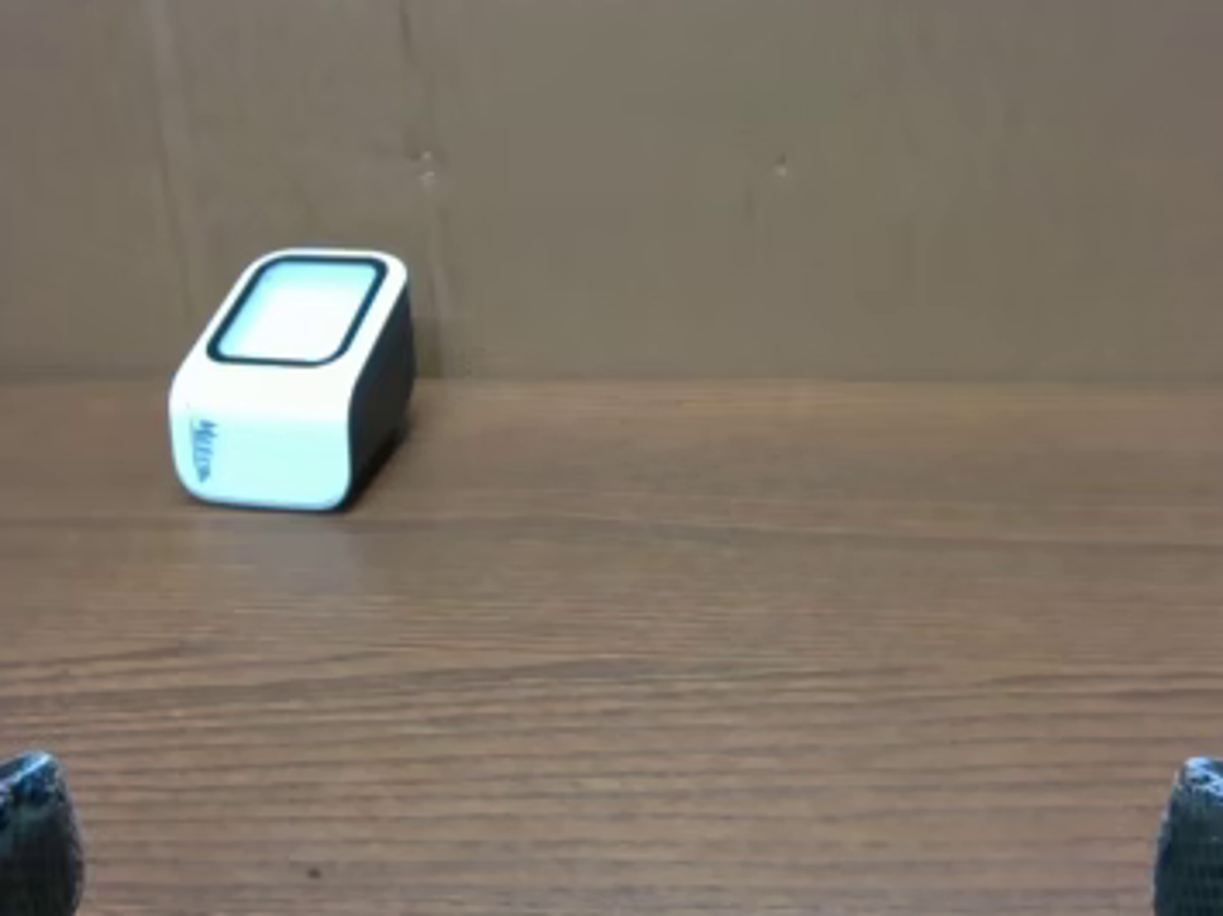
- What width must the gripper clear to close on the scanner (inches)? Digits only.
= 4.5
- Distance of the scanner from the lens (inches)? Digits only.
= 19.9
